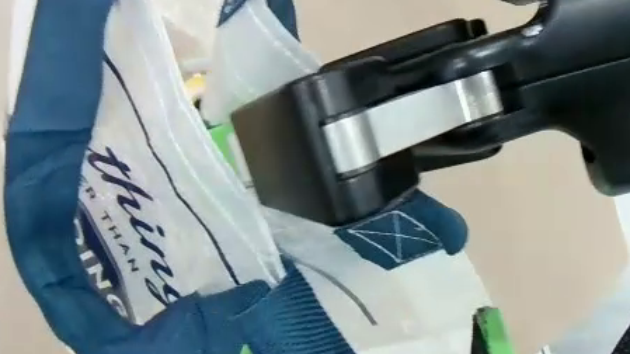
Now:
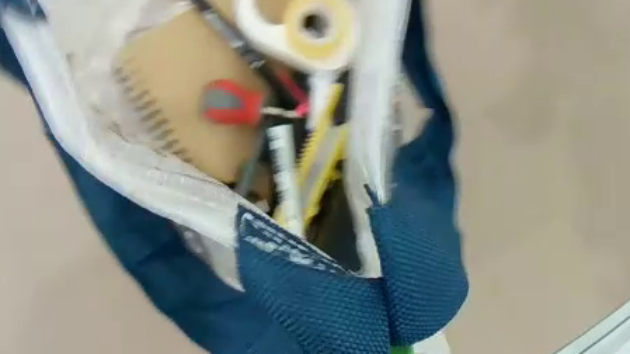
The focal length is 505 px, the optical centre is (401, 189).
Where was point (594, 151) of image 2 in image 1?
[471, 236]
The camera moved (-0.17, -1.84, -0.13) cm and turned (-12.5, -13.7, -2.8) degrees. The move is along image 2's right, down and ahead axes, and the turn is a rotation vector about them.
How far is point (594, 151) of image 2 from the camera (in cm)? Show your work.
Match in image 1: (471, 236)
Lens distortion: too large to triangulate
Depth ≈ 52.8 cm
